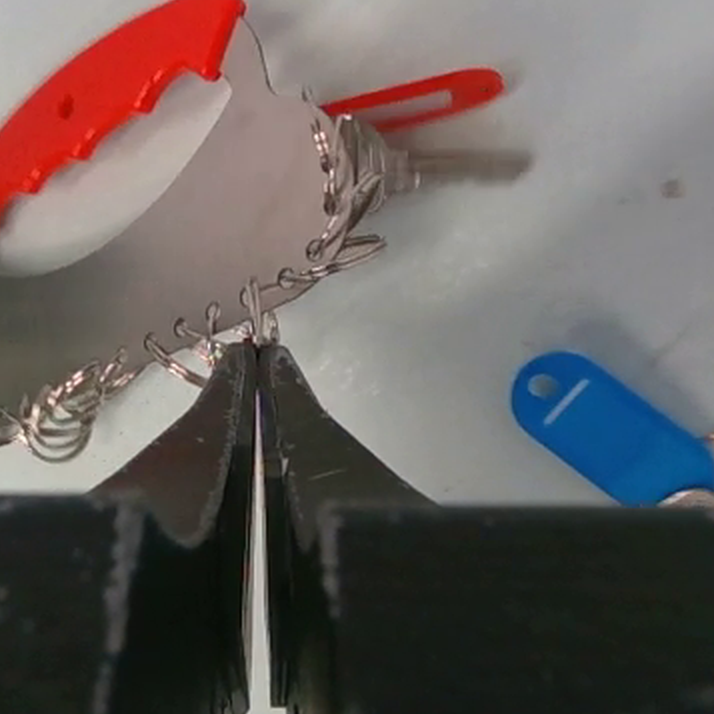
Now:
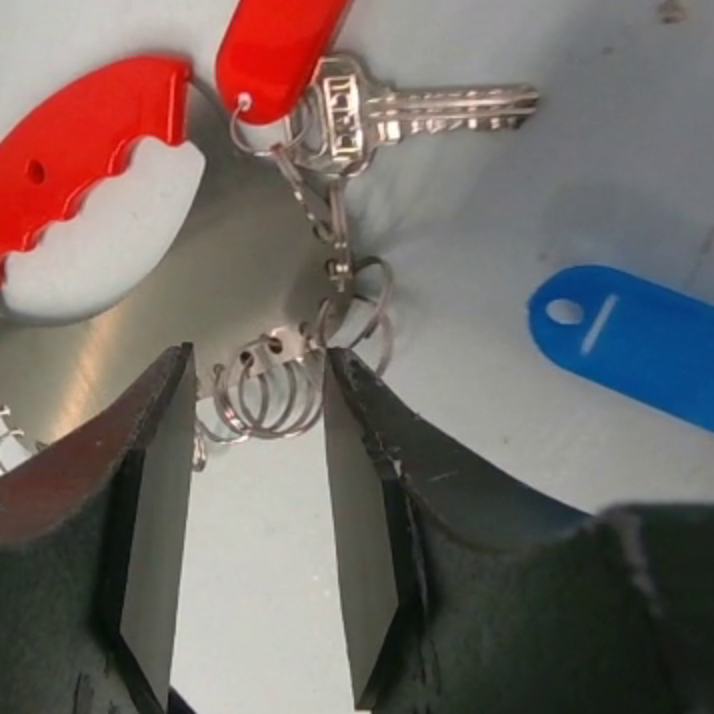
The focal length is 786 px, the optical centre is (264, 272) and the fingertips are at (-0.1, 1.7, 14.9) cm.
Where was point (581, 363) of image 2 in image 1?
[542, 431]
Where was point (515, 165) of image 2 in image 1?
[530, 265]
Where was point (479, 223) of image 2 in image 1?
[489, 303]
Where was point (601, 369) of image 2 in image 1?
[556, 439]
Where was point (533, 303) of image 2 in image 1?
[520, 373]
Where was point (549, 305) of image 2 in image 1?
[532, 378]
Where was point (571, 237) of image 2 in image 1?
[555, 333]
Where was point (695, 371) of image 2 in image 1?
[627, 452]
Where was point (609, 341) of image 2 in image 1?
[568, 417]
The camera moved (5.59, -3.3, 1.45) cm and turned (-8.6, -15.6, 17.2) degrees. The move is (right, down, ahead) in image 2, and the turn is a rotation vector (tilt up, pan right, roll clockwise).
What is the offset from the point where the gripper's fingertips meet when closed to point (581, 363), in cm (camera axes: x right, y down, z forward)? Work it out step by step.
Same point in image 1: (542, 431)
Lens distortion: small
Corrected for the turn = (542, 431) rotated by (8.6, 15.6, -17.2) degrees = (831, 191)
Parallax in x = 831 - 581 = 250 px
Pixels from centre = 831 - 264 = 567 px
Depth = (focal length × move right - pixels from centre × move ahead) / parallax = (786 × 5.59 - 567 × 1.45) / 250 = (4393.74 - 822.15) / 250 = 3571.59 / 250 = 14.3 cm
Right of the camera = (x - centre x) × depth / focal length = (581 - 264) × 14.3 / 786 = 5.8 cm
Down from the camera = (y - centre y) × depth / focal length = (363 - 272) × 14.3 / 786 = 1.7 cm
From the fingertips = (right, down, depth) - fingertips = (5.8, 1.7, 14.3) - (-0.1, 1.7, 14.9) = (5.9, 0.0, -0.6) cm
Between the fingers? no
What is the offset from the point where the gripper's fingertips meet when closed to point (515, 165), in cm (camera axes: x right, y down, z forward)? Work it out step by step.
Same point in image 1: (530, 265)
Lens distortion: small
Corrected for the turn = (530, 265) rotated by (8.6, 15.6, -17.2) degrees = (770, 9)
Parallax in x = 770 - 515 = 255 px
Pixels from centre = 770 - 264 = 506 px
Depth = (focal length × move right - pixels from centre × move ahead) / parallax = (786 × 5.59 - 506 × 1.45) / 255 = (4393.74 - 733.7) / 255 = 3660.04 / 255 = 14.4 cm
Right of the camera = (x - centre x) × depth / focal length = (515 - 264) × 14.4 / 786 = 4.6 cm
Down from the camera = (y - centre y) × depth / focal length = (165 - 272) × 14.4 / 786 = -2.0 cm
From the fingertips = (right, down, depth) - fingertips = (4.6, -2.0, 14.4) - (-0.1, 1.7, 14.9) = (4.7, -3.7, -0.5) cm
Between the fingers? no
